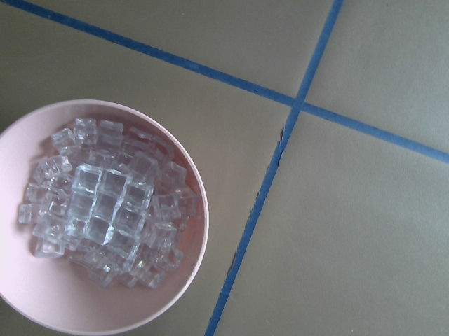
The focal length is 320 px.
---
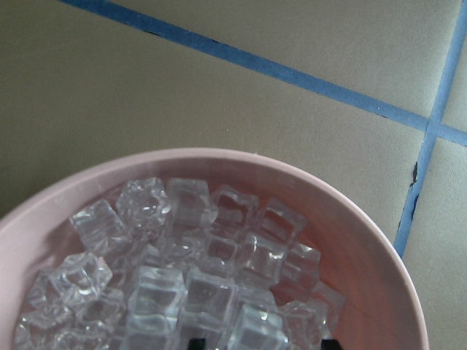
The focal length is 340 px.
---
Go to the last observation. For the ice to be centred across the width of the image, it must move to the right.
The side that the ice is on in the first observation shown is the left.
